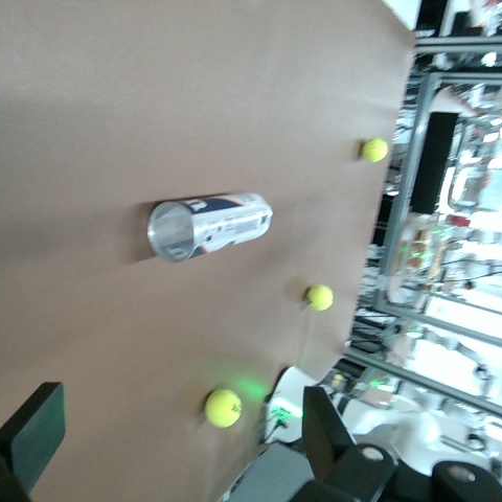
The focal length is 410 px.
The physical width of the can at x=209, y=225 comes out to 72 mm.
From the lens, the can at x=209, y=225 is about 509 mm away.
